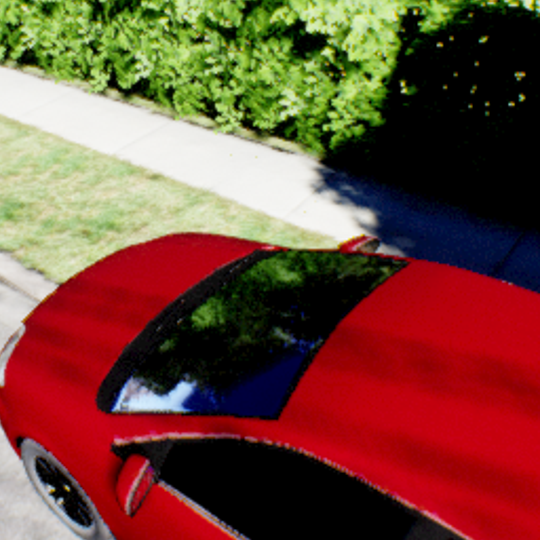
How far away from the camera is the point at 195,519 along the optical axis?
304cm

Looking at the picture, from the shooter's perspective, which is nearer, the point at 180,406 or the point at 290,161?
the point at 180,406

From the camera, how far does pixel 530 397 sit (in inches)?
112

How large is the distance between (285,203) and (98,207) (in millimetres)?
1840

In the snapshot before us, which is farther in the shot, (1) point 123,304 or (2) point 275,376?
(1) point 123,304

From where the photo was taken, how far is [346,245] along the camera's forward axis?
4.25m

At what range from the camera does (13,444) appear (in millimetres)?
3919

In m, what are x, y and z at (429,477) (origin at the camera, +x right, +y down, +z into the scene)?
(0.51, 0.69, 2.60)

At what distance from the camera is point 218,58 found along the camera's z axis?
24.4 feet

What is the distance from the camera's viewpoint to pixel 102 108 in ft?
27.4

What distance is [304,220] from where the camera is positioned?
21.2ft

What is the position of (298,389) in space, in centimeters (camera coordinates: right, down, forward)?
(9, 47, 294)

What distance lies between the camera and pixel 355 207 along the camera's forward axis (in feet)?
21.9

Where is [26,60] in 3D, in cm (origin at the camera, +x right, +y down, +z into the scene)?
(-389, -337, 1001)

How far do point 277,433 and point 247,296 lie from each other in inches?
44.6

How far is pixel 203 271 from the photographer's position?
421 cm

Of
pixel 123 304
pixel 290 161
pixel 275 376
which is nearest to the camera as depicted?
pixel 275 376

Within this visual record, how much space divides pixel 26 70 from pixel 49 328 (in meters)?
6.79

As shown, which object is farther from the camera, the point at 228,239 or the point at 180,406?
the point at 228,239

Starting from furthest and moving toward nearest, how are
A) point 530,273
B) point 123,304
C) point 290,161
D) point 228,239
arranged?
point 290,161 → point 530,273 → point 228,239 → point 123,304

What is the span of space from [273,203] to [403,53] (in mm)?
1980

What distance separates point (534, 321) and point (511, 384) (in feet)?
1.40

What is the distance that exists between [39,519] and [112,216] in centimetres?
310
